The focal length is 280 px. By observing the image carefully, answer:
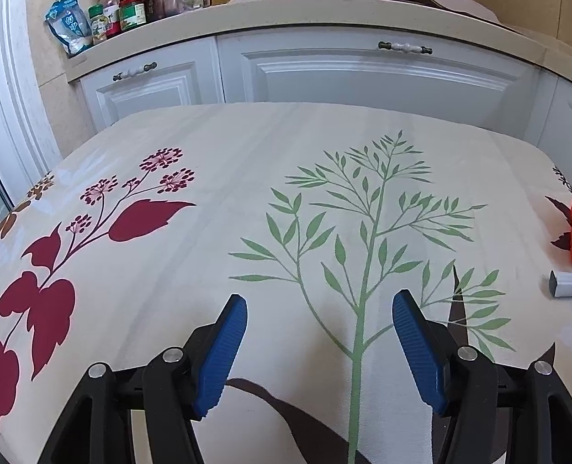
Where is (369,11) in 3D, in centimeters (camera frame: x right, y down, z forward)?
(14.8, -43.2, 40.2)

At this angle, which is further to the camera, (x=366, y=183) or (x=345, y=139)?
(x=345, y=139)

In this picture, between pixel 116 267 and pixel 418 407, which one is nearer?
pixel 418 407

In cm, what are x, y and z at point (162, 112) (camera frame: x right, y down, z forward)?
(-23.5, -21.9, 45.1)

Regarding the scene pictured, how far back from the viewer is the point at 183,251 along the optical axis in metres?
0.192

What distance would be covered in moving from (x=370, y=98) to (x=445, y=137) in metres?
0.309

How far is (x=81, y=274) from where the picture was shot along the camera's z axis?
0.183 metres

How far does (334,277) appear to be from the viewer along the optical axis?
0.165 m

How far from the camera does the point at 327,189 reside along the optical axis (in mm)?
229

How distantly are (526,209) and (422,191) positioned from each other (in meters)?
0.111

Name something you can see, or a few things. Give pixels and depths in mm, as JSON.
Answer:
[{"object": "floral tablecloth", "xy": [269, 177], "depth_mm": 247}]

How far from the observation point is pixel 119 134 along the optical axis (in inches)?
15.82

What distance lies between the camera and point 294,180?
0.242m

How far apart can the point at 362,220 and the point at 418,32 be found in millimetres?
511

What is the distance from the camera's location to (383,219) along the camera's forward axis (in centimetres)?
19.7

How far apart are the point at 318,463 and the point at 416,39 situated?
2.177 feet

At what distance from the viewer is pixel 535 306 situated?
125mm

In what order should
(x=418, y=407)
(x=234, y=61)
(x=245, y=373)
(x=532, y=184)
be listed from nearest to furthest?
1. (x=418, y=407)
2. (x=245, y=373)
3. (x=532, y=184)
4. (x=234, y=61)
